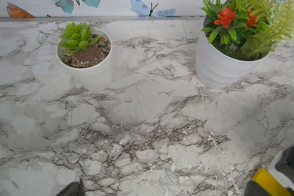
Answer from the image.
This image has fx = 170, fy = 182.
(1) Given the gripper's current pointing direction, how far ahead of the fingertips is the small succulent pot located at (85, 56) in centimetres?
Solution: 21.7cm
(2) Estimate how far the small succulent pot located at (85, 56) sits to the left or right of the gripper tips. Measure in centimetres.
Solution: left: 12.8cm
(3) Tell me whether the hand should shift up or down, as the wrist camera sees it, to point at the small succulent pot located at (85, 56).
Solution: up
